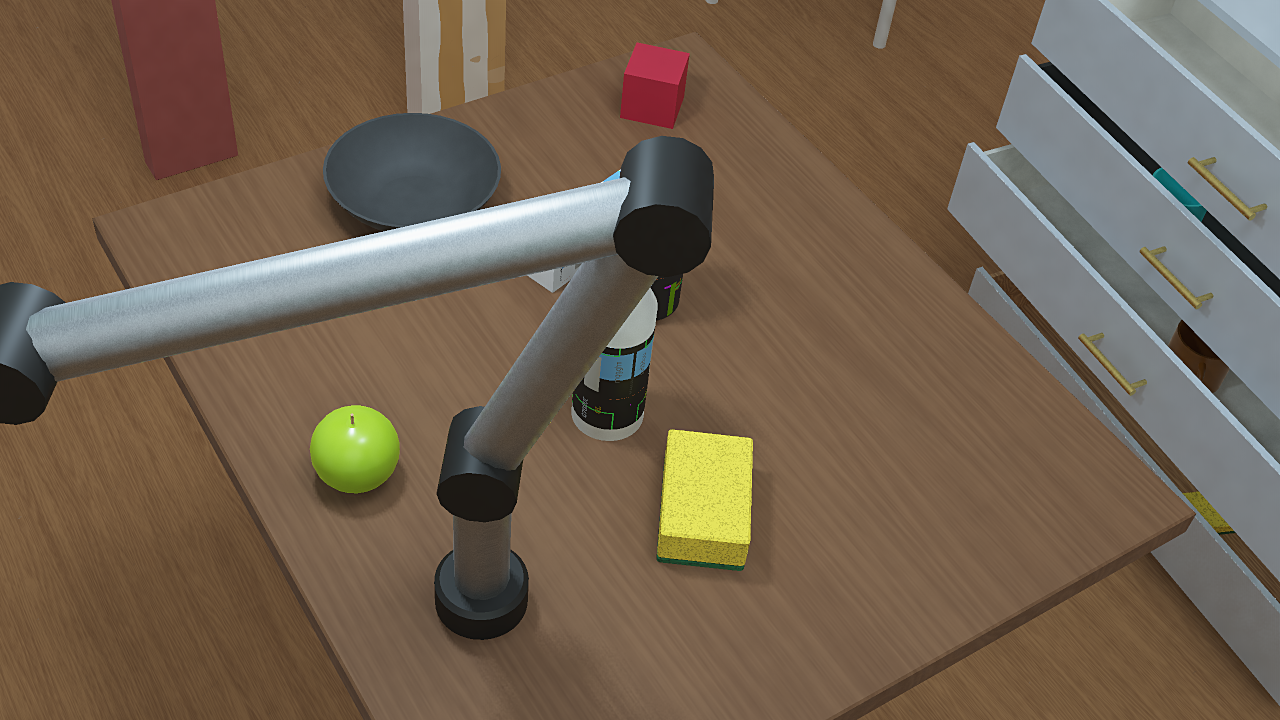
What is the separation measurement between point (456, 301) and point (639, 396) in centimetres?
22.3

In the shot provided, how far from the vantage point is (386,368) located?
1293mm

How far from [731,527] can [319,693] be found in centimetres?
108.5

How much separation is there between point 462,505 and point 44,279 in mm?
1797

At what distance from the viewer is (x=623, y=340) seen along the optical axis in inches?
45.98

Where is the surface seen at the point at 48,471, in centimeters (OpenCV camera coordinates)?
(-90.3, 17.0, 227.1)

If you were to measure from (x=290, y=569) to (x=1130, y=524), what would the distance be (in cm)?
68.7

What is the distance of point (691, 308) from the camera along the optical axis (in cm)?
137.4

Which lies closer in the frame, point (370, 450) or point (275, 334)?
point (370, 450)

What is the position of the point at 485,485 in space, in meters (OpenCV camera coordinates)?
(-0.102, 0.083, 0.984)

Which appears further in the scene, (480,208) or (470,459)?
(480,208)

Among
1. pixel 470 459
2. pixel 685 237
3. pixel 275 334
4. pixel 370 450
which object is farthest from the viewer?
pixel 275 334

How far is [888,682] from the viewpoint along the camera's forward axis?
1.122 meters

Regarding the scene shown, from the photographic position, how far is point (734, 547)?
3.792 feet

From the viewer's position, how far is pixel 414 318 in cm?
133.6

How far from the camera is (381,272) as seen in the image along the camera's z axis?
810mm

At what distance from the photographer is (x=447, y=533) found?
46.49 inches

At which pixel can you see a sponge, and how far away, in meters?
(706, 500), 1.175 meters
